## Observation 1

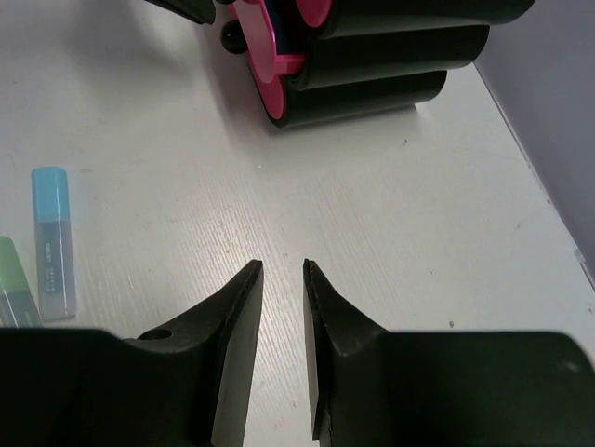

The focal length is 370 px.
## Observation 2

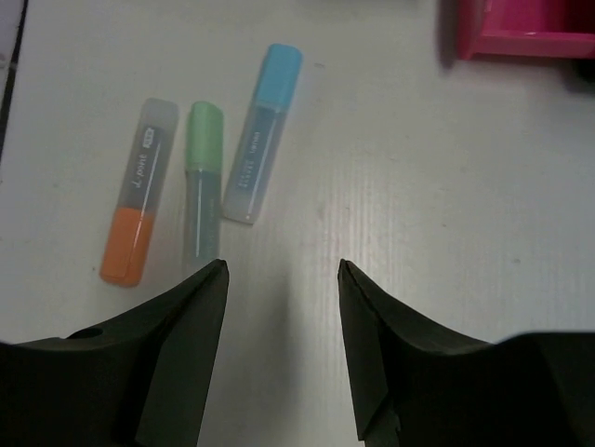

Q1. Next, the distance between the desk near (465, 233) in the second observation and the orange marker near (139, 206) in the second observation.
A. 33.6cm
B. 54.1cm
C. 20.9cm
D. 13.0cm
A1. C

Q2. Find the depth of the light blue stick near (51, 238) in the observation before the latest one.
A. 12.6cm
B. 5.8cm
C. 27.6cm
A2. C

